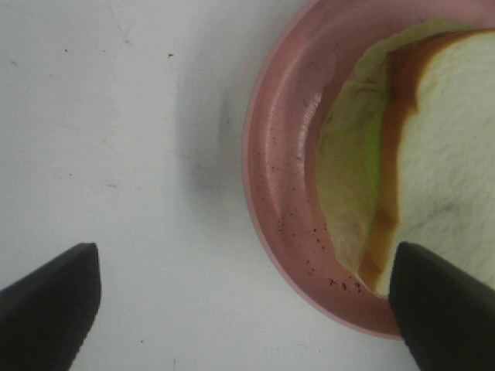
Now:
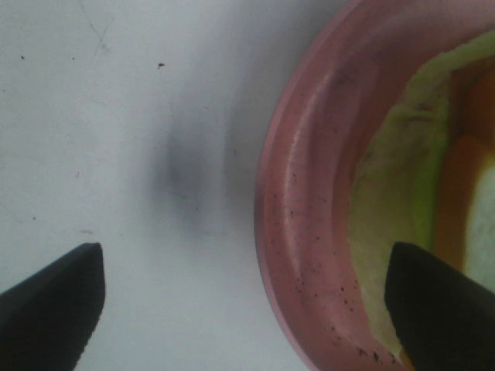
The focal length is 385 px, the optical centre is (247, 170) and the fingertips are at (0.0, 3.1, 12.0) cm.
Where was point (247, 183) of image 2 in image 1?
[237, 146]
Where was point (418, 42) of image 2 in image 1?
[365, 33]
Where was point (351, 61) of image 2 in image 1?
[314, 49]
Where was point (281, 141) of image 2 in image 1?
[261, 111]
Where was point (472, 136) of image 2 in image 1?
[402, 98]
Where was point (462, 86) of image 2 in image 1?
[396, 63]
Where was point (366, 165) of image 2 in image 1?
[328, 127]
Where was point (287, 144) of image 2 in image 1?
[266, 113]
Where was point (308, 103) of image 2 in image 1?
[282, 81]
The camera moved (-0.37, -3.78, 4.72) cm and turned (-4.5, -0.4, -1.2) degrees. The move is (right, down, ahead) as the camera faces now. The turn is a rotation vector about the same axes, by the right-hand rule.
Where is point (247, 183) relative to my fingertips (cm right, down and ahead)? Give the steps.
In image 1: (237, 146)
Lens distortion: small
With the camera's turn undone = (237, 146) rotated by (4.5, 0.4, 1.2) degrees = (240, 115)
Parallax in y = 115 - 183 = -68 px
Pixels from centre = 115 - 170 = -55 px
Depth = (focal length * move down - pixels from centre * move ahead) / parallax = (385 * (-3.78) - (-55) * 4.72) / (-68) = (-1455.3 - (-259.6)) / (-68) = -1195.7 / (-68) = 17.6 cm
Right of the camera = (x - centre x) * depth / focal length = (247 - 247) * 17.6 / 385 = 0.0 cm
Down from the camera = (y - centre y) * depth / focal length = (183 - 170) * 17.6 / 385 = 0.6 cm
Offset = (right, down, depth) - fingertips = (0.0, 0.6, 17.6) - (0.0, 3.1, 12.0) = (0.0, -2.5, 5.6) cm
Between the fingers? no
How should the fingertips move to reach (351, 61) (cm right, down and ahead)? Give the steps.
In image 1: (314, 49)
Lens distortion: small
With the camera's turn undone = (314, 49) rotated by (4.5, 0.4, 1.2) degrees = (322, 16)
Parallax in y = 16 - 61 = -45 px
Pixels from centre = 16 - 170 = -154 px
Depth = (focal length * move down - pixels from centre * move ahead) / parallax = (385 * (-3.78) - (-154) * 4.72) / (-45) = (-1455.3 - (-726.88)) / (-45) = -728.42 / (-45) = 16.2 cm
Right of the camera = (x - centre x) * depth / focal length = (351 - 247) * 16.2 / 385 = 4.4 cm
Down from the camera = (y - centre y) * depth / focal length = (61 - 170) * 16.2 / 385 = -4.6 cm
Offset = (right, down, depth) - fingertips = (4.4, -4.6, 16.2) - (0.0, 3.1, 12.0) = (4.4, -7.7, 4.2) cm
Between the fingers? no
